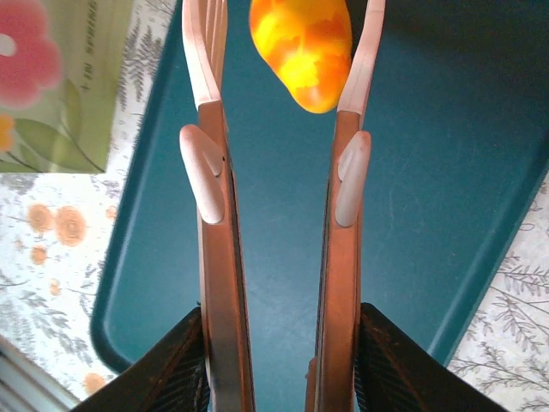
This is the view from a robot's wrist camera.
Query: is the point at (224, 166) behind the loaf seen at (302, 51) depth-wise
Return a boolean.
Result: false
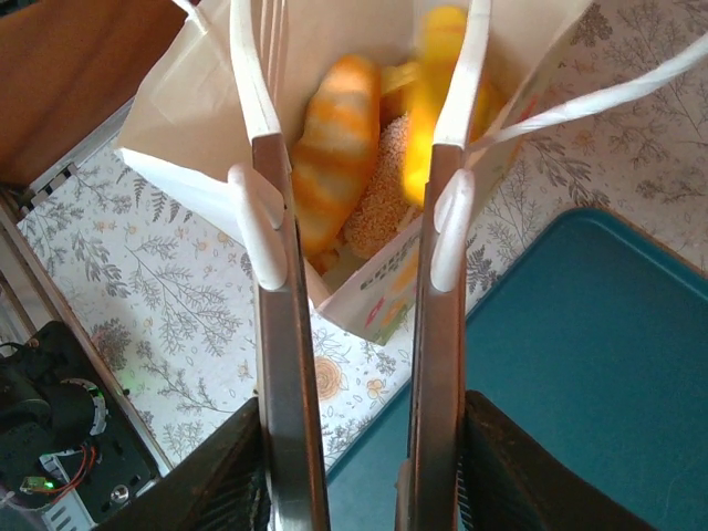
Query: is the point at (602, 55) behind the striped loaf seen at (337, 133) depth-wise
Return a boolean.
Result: true
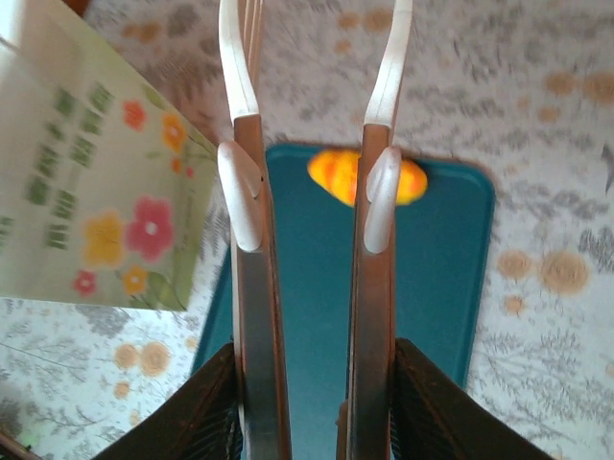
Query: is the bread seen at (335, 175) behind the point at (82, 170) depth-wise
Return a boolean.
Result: true
